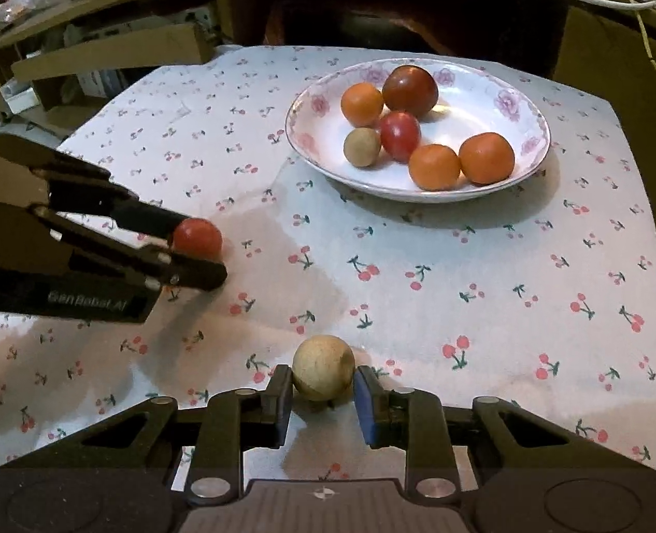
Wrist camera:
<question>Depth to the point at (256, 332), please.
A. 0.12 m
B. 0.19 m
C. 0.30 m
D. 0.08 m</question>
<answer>B</answer>
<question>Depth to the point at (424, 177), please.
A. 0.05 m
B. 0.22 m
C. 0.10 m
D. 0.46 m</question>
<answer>B</answer>
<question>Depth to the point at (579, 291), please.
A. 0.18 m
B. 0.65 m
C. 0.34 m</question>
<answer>A</answer>
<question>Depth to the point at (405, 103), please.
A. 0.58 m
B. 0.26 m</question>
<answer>B</answer>
